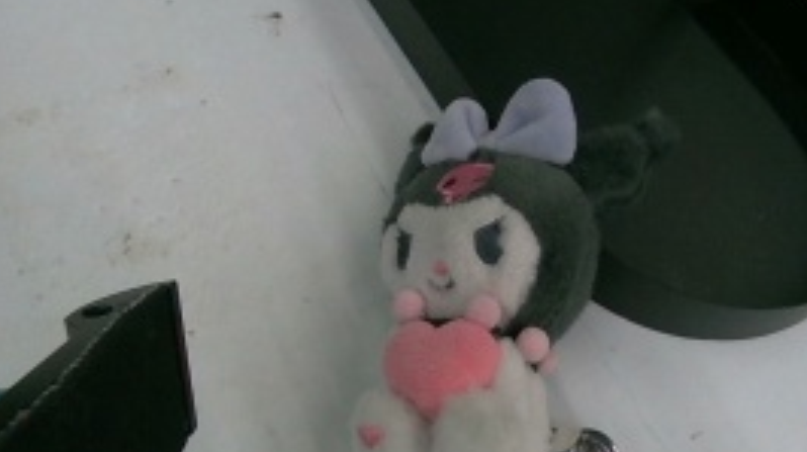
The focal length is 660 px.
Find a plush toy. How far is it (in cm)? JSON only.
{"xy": [505, 189], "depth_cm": 18.0}
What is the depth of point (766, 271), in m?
0.243
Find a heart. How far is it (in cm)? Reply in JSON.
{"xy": [441, 362], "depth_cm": 16.2}
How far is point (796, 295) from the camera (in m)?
0.240
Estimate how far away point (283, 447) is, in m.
0.199
